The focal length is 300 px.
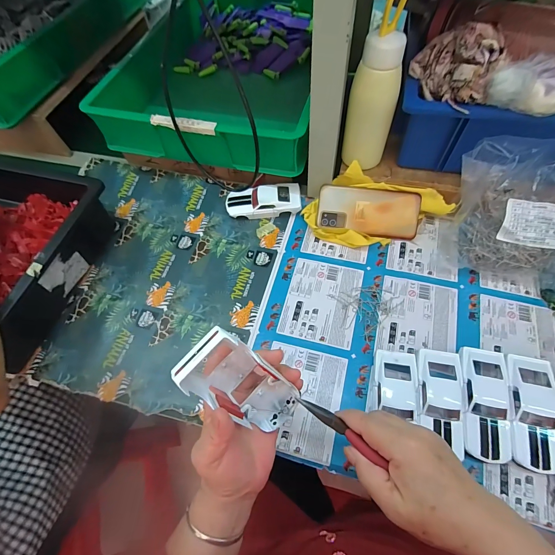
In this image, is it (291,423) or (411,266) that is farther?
(411,266)

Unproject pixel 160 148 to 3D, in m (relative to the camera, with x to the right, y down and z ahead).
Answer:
(-0.194, -0.213, 0.510)

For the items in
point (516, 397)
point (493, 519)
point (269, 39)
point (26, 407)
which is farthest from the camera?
point (269, 39)

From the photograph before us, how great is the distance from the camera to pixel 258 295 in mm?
462

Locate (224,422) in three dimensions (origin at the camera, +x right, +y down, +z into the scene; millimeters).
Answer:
(-40, 110, 223)

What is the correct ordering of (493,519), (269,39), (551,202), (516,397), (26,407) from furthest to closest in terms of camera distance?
(269,39)
(26,407)
(551,202)
(516,397)
(493,519)

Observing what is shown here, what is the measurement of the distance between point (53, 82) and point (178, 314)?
518mm

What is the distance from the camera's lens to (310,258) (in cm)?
48.8

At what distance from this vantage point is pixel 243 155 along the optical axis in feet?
1.602

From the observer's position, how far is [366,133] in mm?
441

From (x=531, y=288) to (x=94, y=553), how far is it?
0.926 meters

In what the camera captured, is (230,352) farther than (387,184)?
No

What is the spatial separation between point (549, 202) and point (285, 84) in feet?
1.667

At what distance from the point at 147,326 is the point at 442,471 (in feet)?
1.333

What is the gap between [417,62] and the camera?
406 millimetres

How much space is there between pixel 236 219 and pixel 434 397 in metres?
0.408

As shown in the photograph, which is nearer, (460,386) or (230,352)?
(230,352)

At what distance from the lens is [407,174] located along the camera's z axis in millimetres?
479

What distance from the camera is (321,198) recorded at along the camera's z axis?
494mm

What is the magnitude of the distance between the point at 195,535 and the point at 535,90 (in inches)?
22.97

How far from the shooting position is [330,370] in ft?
1.311

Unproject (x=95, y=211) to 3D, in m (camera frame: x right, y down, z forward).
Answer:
(-0.282, -0.101, 0.475)

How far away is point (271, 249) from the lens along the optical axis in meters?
0.500
